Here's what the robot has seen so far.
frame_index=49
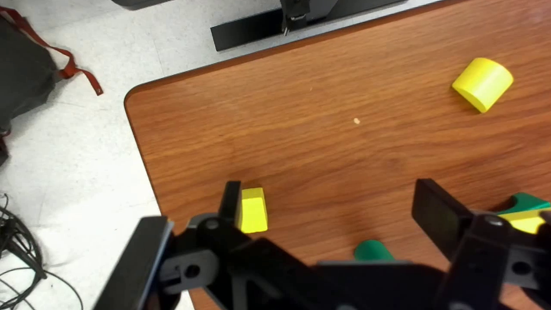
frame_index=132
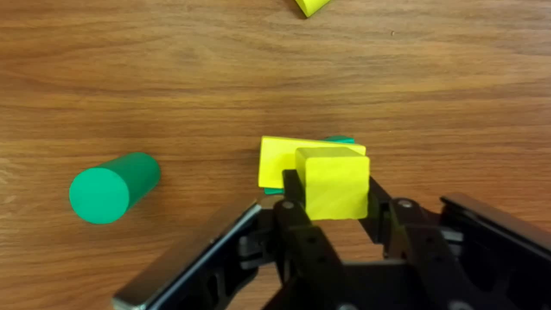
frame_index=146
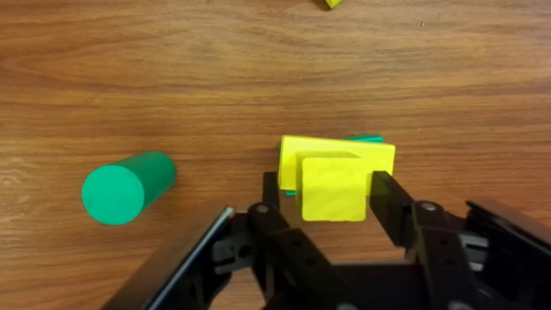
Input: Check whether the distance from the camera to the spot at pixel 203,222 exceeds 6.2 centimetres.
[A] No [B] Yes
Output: [B]
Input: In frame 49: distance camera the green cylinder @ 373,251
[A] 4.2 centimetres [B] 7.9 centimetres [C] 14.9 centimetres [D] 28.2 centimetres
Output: [D]
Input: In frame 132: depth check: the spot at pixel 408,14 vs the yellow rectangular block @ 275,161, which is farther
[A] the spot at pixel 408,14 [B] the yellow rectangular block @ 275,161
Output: [A]
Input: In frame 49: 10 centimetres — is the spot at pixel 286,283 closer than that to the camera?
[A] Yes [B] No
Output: [A]
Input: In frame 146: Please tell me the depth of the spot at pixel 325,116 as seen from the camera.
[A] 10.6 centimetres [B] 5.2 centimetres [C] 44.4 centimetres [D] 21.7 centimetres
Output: [D]
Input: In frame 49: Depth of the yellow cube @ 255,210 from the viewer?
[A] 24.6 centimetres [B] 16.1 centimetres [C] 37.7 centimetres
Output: [A]
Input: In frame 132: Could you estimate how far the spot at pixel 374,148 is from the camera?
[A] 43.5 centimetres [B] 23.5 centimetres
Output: [B]
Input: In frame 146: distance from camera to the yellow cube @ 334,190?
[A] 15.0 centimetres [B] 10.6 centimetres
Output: [A]
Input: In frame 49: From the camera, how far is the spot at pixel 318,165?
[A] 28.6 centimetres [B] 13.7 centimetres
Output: [A]
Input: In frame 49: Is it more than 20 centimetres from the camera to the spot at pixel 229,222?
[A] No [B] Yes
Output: [A]
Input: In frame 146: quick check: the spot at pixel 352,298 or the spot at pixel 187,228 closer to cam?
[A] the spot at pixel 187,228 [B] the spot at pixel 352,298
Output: [B]
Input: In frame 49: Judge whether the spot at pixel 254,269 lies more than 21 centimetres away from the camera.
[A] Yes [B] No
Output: [B]
